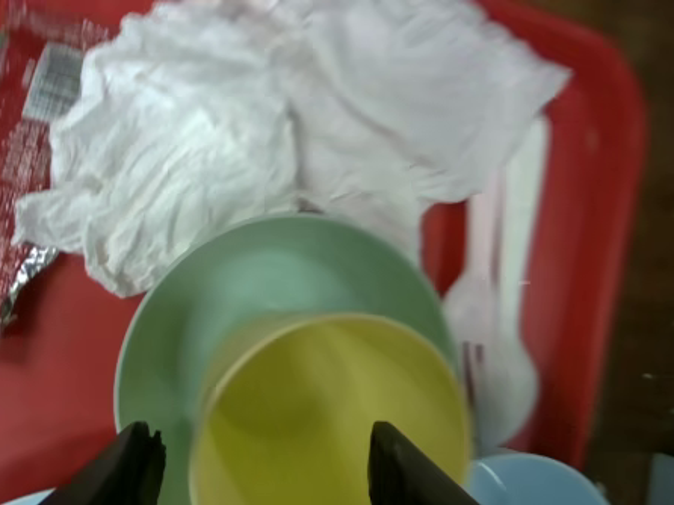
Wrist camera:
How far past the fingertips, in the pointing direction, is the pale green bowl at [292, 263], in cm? 11
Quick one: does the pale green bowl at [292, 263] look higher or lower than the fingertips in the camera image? higher
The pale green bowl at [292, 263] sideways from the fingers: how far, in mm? 11 to the right
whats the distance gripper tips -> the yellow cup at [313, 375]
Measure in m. 0.12
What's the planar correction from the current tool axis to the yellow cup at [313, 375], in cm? 2 to the right and 6 down
